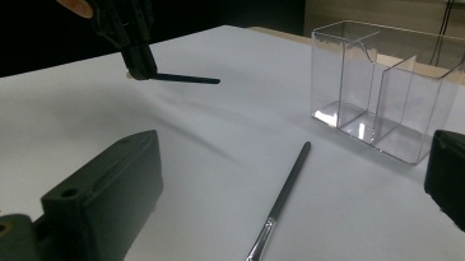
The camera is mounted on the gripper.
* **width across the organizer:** 12.9 cm.
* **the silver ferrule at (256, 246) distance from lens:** 18.5 cm.
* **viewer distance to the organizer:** 22.3 cm.
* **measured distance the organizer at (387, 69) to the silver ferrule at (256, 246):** 16.8 cm.
